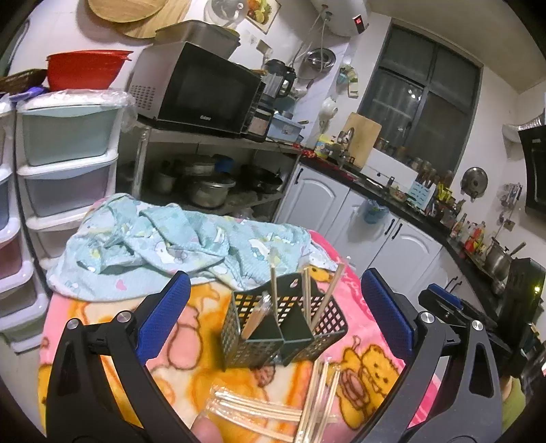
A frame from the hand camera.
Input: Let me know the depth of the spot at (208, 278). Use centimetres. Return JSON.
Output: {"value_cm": 41.1}
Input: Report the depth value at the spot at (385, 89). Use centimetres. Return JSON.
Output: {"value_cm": 164.1}
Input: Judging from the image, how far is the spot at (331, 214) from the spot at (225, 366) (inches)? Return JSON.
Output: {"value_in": 52.7}
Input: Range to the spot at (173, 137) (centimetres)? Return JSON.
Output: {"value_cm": 55.7}
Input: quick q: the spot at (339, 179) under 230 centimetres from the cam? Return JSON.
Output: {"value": true}
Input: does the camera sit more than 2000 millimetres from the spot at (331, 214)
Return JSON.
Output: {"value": false}
